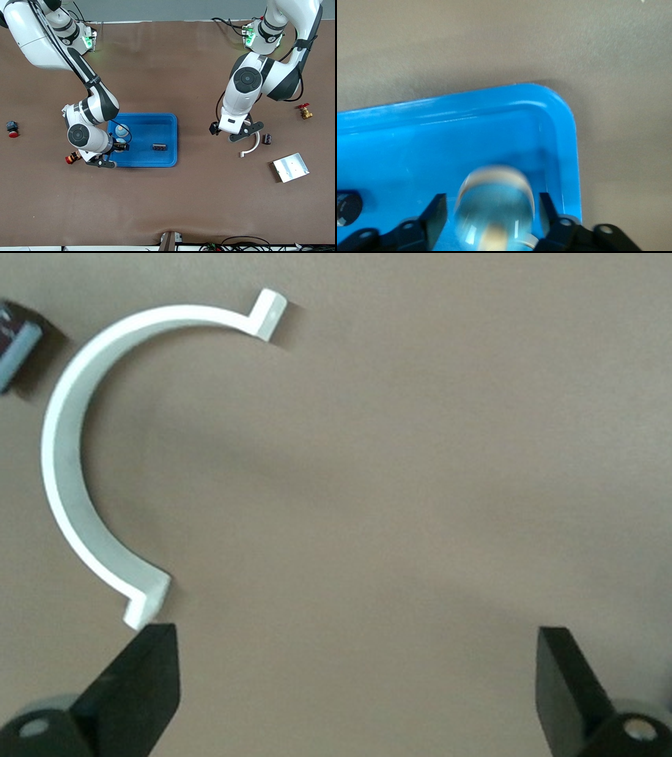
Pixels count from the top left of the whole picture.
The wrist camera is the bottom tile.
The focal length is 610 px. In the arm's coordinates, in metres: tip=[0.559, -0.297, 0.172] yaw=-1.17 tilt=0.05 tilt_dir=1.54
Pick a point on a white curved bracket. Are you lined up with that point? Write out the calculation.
White curved bracket: at (63, 453)
Going straight down, the gripper lands at: (393, 518)
Gap right in the image ≈ -0.182 m
Gap up in the image ≈ 0.039 m
Image right, in the arm's axes = (cos(yaw), sin(yaw)) = (cos(-1.17), sin(-1.17)) = (0.390, -0.921)
Image up, in the arm's axes = (-sin(yaw), cos(yaw)) = (0.921, 0.390)
Move = gap right × image right + gap up × image up = -0.182 × (0.390, -0.921) + 0.039 × (0.921, 0.390) = (-0.035, 0.183) m
Target = tip + move = (0.559, -0.297) + (-0.035, 0.183) = (0.524, -0.114) m
Distance to move = √((-0.035)² + 0.183²) = 0.186 m
Lined up (within 0.02 m)? 0.186 ≥ 0.02, so no
